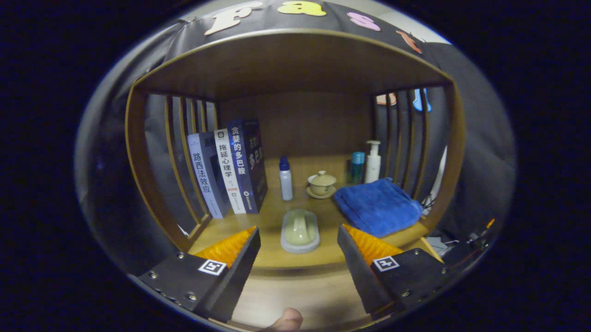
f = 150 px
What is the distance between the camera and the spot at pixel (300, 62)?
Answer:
18.7 cm
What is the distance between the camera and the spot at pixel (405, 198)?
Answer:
28.9 cm
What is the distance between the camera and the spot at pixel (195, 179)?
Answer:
29.0 cm
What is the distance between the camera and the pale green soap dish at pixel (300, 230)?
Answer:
24.9 cm
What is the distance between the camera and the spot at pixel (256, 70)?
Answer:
20.9 cm
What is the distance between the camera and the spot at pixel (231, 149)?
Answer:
31.0 cm
